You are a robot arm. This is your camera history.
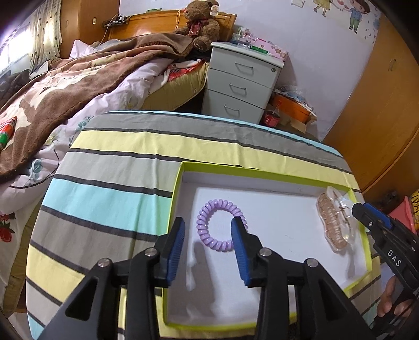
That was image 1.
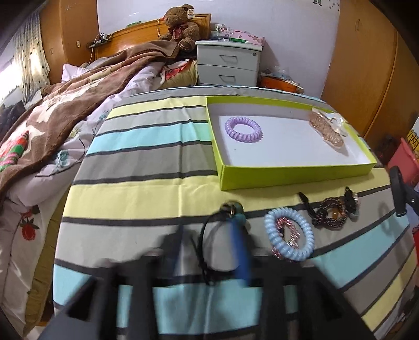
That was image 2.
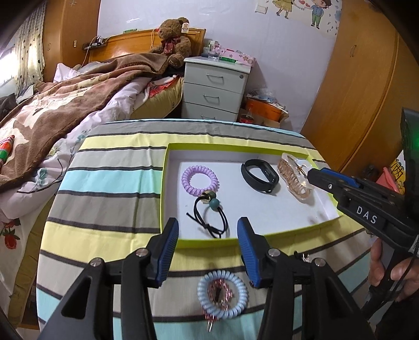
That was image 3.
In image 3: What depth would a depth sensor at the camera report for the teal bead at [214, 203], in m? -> About 0.20 m.
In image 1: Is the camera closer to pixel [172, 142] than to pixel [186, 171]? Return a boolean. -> False
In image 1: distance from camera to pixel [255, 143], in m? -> About 0.25 m.
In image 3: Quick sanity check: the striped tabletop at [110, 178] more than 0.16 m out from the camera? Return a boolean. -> True
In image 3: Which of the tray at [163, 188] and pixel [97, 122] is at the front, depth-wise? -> The tray at [163, 188].
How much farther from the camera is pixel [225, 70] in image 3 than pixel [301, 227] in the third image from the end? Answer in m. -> 0.61 m.
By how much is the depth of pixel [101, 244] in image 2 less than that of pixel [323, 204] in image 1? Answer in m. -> 0.06 m.
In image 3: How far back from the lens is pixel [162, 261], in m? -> About 0.07 m.
